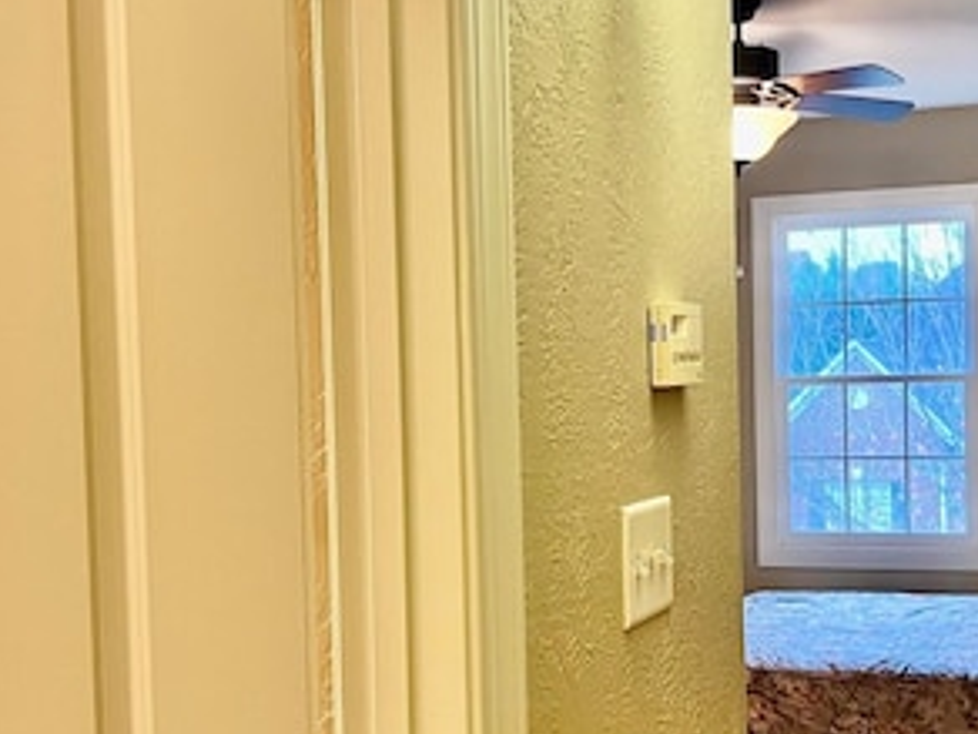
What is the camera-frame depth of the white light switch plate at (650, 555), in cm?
150.1
